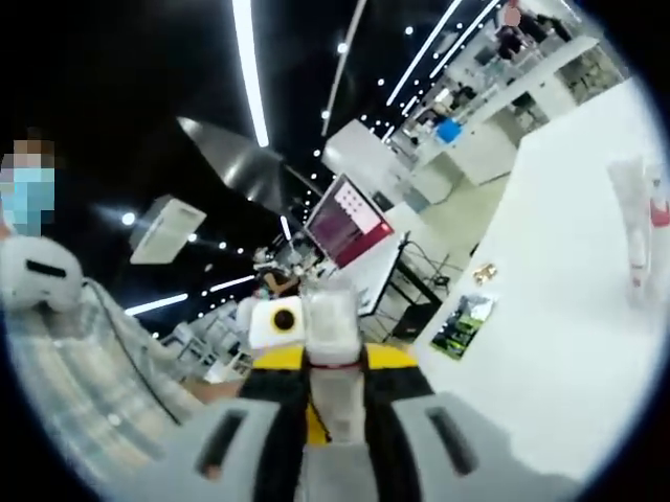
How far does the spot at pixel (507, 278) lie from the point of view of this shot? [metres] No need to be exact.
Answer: 0.36 m.
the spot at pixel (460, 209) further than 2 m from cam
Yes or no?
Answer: Yes.
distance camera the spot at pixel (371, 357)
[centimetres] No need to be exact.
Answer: 9 cm.
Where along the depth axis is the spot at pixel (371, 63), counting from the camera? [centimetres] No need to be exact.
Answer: 295 cm.
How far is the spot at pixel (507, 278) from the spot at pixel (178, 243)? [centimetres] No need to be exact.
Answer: 319 cm.
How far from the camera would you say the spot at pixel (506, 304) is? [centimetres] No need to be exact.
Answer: 32 cm.
